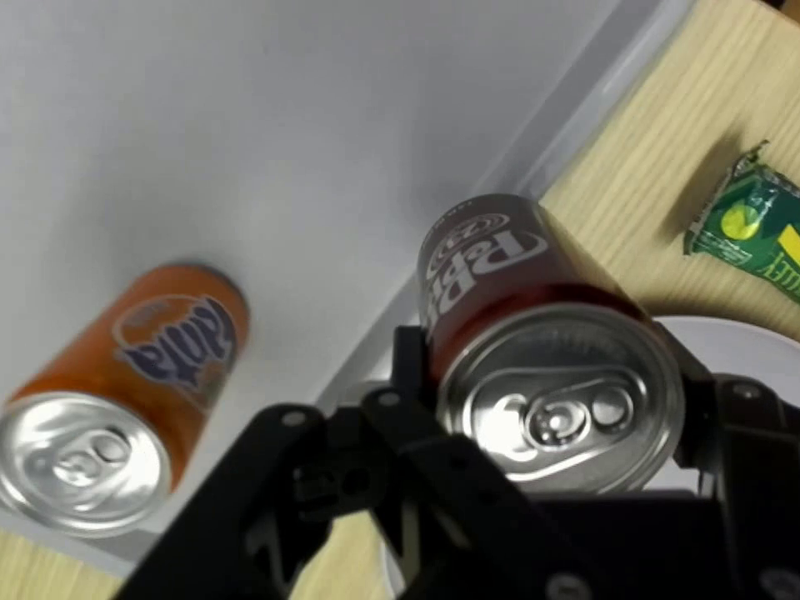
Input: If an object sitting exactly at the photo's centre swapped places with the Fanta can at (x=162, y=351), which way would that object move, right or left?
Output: Left.
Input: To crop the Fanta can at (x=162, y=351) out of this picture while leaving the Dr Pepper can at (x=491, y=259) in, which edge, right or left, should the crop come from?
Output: Left.
